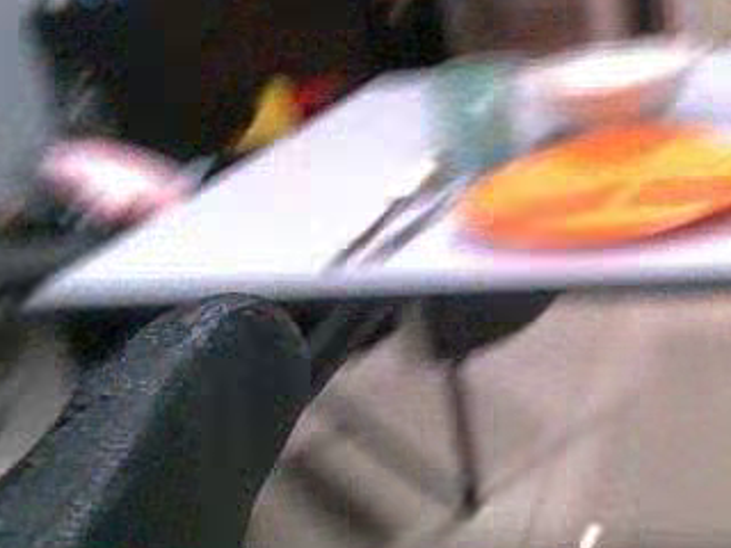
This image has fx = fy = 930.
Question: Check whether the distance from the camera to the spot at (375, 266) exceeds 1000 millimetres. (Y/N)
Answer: N

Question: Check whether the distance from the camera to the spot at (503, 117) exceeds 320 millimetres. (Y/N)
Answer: Y

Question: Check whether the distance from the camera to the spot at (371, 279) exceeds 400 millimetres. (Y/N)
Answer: Y

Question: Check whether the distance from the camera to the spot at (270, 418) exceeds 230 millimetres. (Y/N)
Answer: N

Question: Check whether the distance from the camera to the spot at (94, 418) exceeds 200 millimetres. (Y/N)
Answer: N

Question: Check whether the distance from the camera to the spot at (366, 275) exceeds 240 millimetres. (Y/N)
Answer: Y

